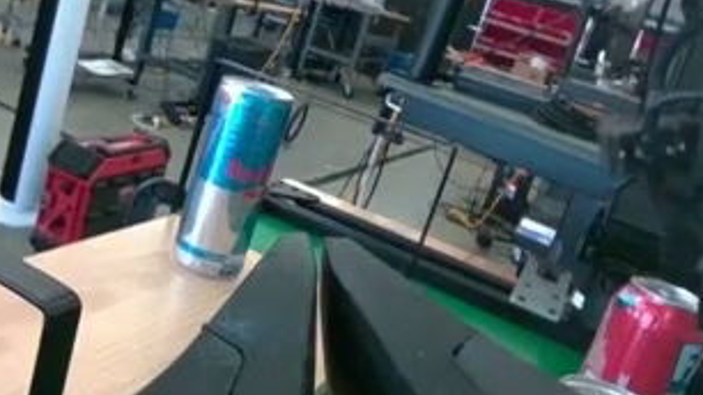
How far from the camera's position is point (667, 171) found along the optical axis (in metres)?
0.518

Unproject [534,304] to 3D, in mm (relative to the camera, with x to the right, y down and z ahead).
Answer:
(176, 103, 775)

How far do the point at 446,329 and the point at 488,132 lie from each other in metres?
0.749

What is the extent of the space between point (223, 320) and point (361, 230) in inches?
29.52

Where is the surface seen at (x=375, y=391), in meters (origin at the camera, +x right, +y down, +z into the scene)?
(0.002, 0.019, 0.077)

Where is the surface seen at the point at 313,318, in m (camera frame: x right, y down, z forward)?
(-0.004, 0.013, 0.079)

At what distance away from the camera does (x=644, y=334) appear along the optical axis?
0.538 meters

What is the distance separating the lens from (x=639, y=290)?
1.825 feet

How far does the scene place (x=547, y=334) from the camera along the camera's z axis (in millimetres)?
762

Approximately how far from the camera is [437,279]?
781 mm

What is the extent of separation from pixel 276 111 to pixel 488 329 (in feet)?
1.101

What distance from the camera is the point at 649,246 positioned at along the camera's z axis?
71.9 cm

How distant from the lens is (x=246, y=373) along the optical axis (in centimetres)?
6.6

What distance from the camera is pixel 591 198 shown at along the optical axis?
72.7 cm

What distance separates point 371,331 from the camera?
0.078 m

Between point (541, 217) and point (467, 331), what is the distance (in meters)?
0.758
